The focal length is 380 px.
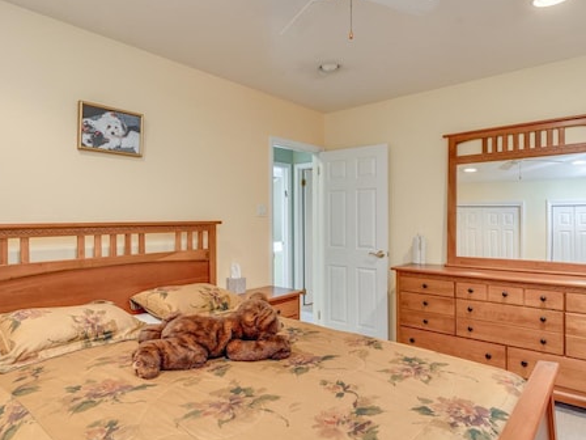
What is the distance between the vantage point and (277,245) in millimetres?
5689

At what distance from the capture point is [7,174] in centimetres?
202

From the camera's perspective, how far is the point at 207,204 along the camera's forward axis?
312 cm

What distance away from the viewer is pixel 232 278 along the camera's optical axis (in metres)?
3.07

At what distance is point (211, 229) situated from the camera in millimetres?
2993

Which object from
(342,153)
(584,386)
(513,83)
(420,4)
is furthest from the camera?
(342,153)

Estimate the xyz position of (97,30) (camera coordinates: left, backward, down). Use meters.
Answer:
(1.23, -2.35, -1.19)

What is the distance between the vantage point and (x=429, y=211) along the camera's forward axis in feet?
12.2

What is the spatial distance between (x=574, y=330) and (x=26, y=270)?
3.41 meters

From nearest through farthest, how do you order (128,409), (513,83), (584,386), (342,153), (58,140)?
(128,409) → (58,140) → (584,386) → (513,83) → (342,153)

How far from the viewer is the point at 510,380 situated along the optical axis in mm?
1580

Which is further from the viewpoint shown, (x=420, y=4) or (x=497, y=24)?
(x=497, y=24)

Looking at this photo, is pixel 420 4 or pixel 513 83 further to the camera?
pixel 513 83

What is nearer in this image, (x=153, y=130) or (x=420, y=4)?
(x=420, y=4)

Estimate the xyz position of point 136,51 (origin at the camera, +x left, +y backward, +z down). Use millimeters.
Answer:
(1091, -2612, -1167)

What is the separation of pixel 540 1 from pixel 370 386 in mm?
2213

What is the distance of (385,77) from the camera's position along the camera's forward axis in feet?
10.9

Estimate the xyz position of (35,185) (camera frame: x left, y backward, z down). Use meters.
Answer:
(1.49, -2.13, -0.20)

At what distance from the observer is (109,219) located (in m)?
2.46

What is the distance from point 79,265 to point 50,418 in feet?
3.97

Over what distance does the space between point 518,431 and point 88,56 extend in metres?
2.82

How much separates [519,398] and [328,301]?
292cm

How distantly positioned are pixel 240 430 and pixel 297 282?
4611 mm
